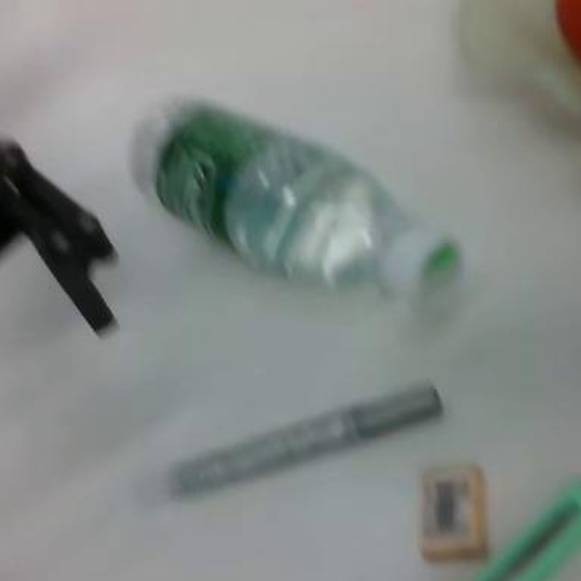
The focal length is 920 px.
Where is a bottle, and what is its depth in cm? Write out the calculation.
Position in the image: (276, 196)
Edge pixels: (271, 271), (319, 146)
Apparent span = √((319 − 271)² + (271 − 146)²) = 134 px
Real span ≈ 5.7 cm
Depth = focal length × real span ÷ apparent span = 920 × 5.7 ÷ 134 = 39.1 cm
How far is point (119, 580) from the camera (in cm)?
36.4
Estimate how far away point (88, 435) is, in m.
0.414
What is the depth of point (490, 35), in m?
0.483
